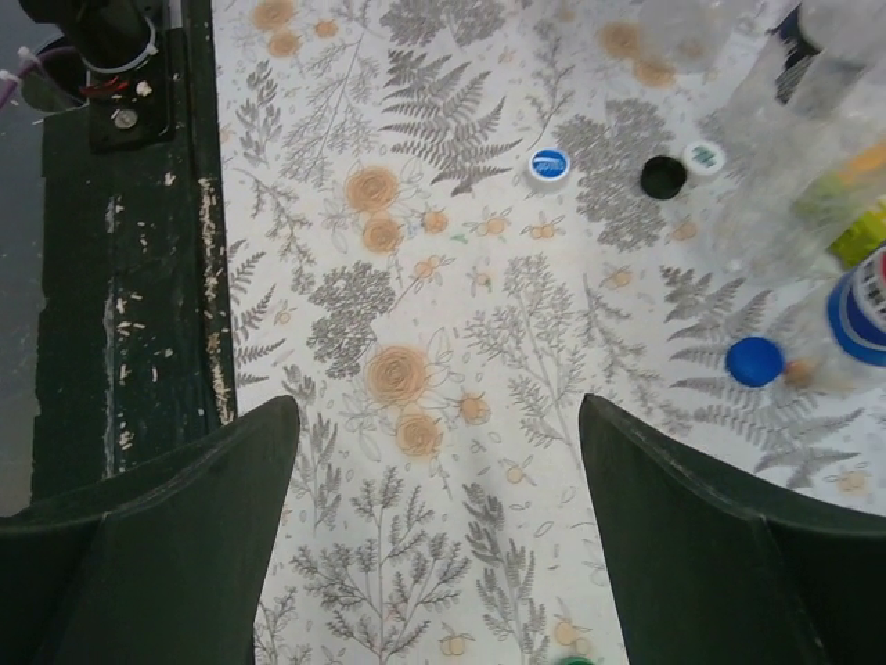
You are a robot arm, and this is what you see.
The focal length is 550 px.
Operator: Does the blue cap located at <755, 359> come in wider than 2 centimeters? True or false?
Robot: True
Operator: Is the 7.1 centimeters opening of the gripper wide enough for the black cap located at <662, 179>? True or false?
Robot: True
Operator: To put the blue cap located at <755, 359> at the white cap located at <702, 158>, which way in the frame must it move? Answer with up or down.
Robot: up
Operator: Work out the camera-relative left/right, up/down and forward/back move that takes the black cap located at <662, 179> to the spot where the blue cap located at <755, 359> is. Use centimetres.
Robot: 3.7 to the right; 12.4 down; 5.0 back
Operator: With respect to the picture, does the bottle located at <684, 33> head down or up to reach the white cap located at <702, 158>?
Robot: down
